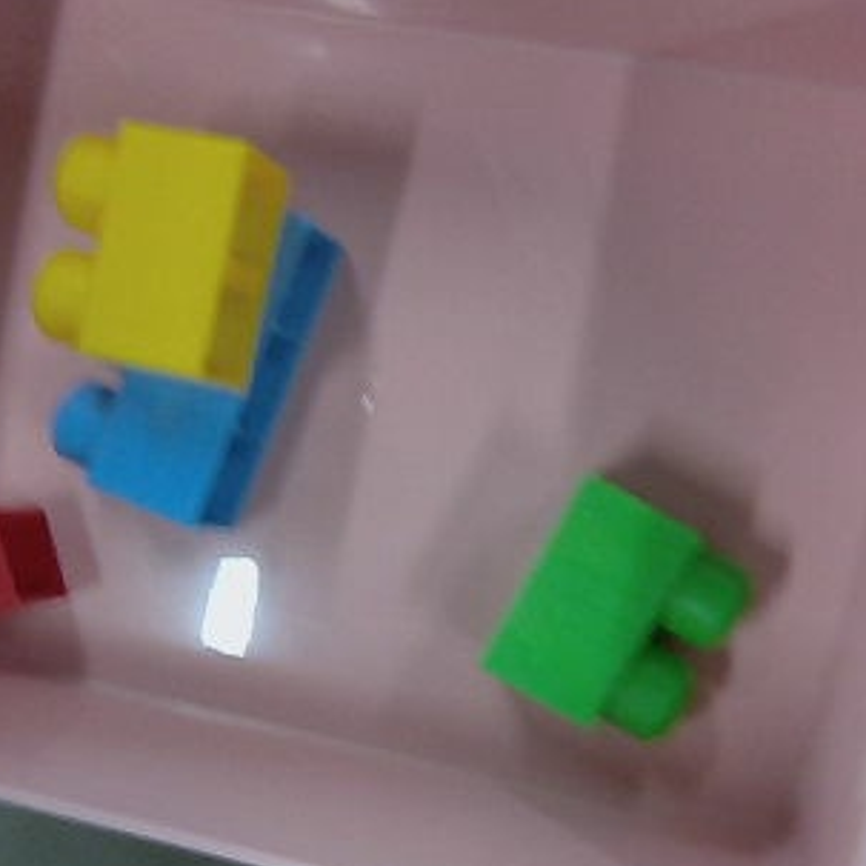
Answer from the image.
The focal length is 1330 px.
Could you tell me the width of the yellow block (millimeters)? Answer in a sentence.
From the image, the width of the yellow block is estimated at 48 millimeters.
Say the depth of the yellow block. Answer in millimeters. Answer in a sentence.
The yellow block lies at roughly 345 millimeters from the camera.
